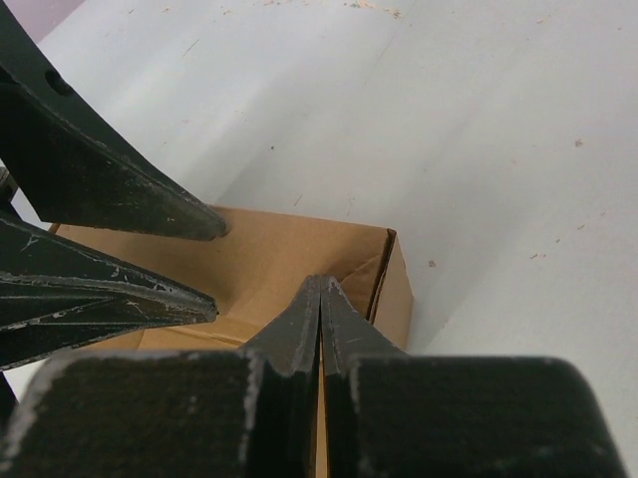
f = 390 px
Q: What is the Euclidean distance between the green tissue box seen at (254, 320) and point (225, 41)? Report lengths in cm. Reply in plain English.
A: The camera can't see the green tissue box from here.
Q: Who's farther from the camera here, point (575, 430) or point (361, 56)? Reply in plain English.
A: Probably point (361, 56).
Q: Say the depth of point (503, 52). Report lengths in cm. Reply in plain English.
A: About 29.7 centimetres from the camera.
